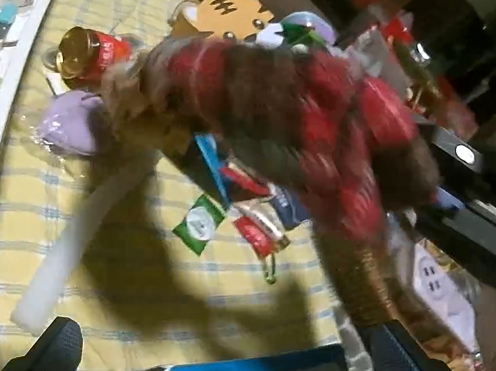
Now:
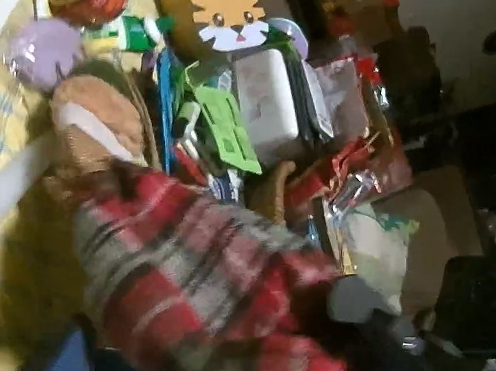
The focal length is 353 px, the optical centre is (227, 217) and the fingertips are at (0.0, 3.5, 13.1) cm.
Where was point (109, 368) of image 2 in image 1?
out of view
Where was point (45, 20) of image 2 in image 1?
[64, 95]
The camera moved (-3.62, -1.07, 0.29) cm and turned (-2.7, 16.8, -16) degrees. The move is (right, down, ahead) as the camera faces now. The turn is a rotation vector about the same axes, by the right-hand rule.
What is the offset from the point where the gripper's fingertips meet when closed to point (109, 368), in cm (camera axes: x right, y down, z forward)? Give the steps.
In image 1: out of view, so can't triangulate
Depth by eye ≈ 15.7 cm
Right of the camera ≈ -5.8 cm
Down from the camera ≈ 7.5 cm
Offset = (right, down, depth) - fingertips = (-5.8, 7.5, 15.7) - (0.0, 3.5, 13.1) = (-5.8, 4.0, 2.6) cm
Between the fingers? no
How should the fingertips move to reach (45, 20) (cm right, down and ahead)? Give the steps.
In image 1: (64, 95)
Lens distortion: too large to triangulate
Depth by eye ≈ 20.1 cm
Right of the camera ≈ -13.2 cm
Down from the camera ≈ -14.3 cm
Offset = (right, down, depth) - fingertips = (-13.2, -14.3, 20.1) - (0.0, 3.5, 13.1) = (-13.2, -17.8, 7.0) cm
Between the fingers? no
